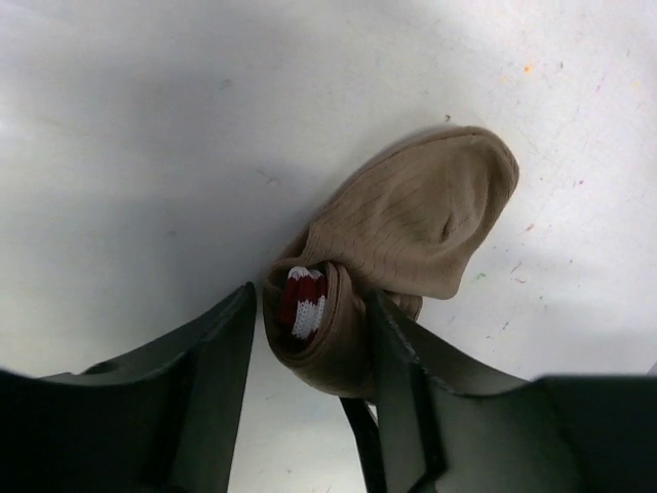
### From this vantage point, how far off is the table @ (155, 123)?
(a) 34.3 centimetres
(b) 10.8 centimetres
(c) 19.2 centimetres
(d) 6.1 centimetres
b

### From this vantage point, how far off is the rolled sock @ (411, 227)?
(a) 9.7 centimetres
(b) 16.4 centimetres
b

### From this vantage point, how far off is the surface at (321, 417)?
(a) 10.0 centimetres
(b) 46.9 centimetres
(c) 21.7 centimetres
c

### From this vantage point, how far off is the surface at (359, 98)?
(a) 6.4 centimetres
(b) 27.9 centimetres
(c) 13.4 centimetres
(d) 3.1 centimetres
c

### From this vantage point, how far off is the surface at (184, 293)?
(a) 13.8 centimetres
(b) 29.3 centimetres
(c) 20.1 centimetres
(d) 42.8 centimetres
a

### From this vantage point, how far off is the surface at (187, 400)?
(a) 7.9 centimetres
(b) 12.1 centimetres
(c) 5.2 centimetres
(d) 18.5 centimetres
a

